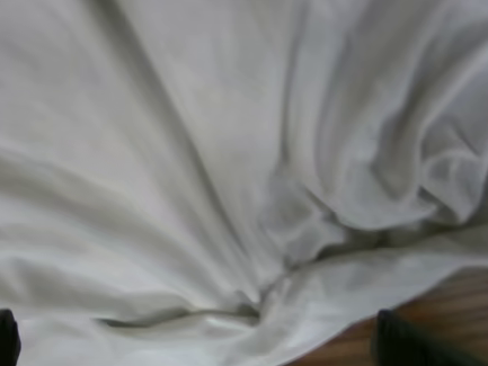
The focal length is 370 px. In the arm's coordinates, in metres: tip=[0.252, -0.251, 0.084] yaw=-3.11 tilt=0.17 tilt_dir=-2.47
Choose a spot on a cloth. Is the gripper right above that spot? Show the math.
Cloth: at (191, 173)
Going straight down, the gripper lands at: (171, 200)
Error right in the image ≈ 0.009 m
Error up in the image ≈ 0.014 m
Image right, in the arm's axes = (cos(yaw), sin(yaw)) = (cos(-3.11), sin(-3.11)) = (-1.000, -0.032)
Image up, in the arm's axes = (-sin(yaw), cos(yaw)) = (0.032, -1.000)
Move = error right × image right + error up × image up = 0.009 × (-1.000, -0.032) + 0.014 × (0.032, -1.000) = (-0.009, -0.014) m
Goal = tip + move = (0.252, -0.251) + (-0.009, -0.014) = (0.243, -0.265) m
Distance to move = √((-0.009)² + (-0.014)²) = 0.017 m
Lined up (within 0.02 m)? 0.017 < 0.02, so yes
